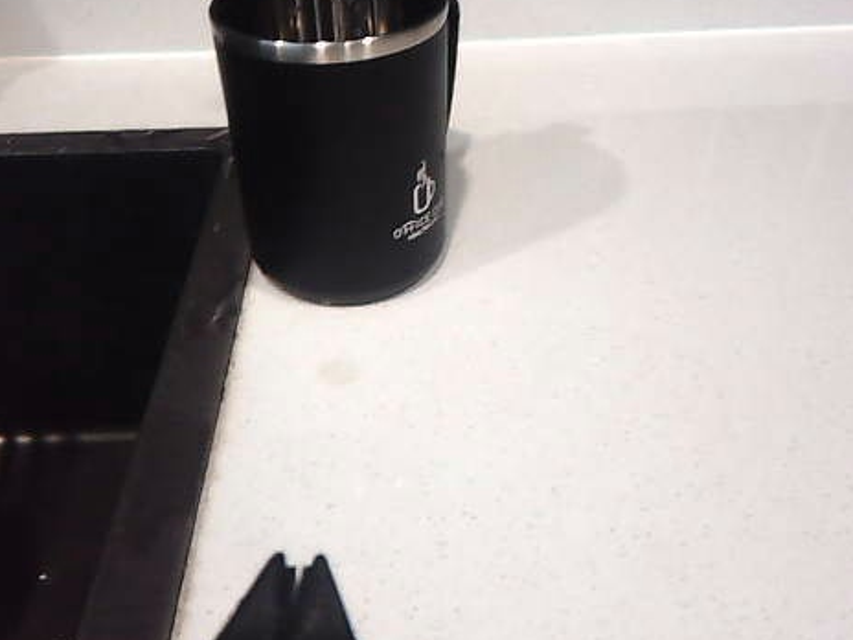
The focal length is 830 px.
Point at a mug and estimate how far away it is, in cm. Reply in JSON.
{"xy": [335, 54], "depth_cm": 26.1}
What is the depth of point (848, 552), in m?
0.236
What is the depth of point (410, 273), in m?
0.326
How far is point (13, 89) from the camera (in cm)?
50.6
